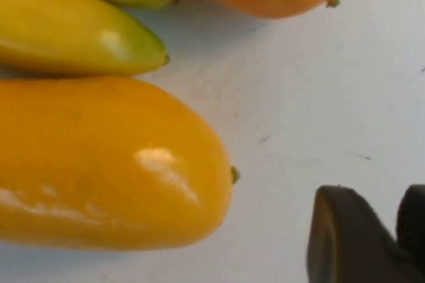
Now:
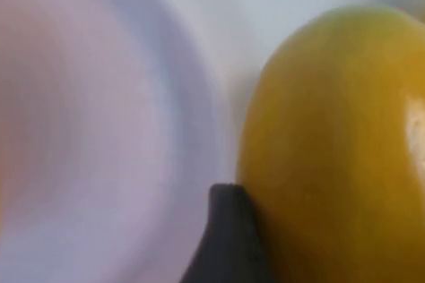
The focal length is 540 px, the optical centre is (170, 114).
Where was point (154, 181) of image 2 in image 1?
out of view
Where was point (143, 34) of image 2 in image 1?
out of view
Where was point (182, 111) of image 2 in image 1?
out of view
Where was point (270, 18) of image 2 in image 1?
out of view
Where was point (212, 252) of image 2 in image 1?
on the gripper
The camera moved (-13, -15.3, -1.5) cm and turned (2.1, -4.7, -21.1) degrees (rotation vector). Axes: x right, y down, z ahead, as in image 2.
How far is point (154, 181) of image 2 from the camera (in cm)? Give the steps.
In image 1: out of view, so can't triangulate
Estimated depth ≈ 23.7 cm
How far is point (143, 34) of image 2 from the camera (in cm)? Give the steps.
In image 1: out of view, so can't triangulate
Estimated depth ≈ 22.9 cm
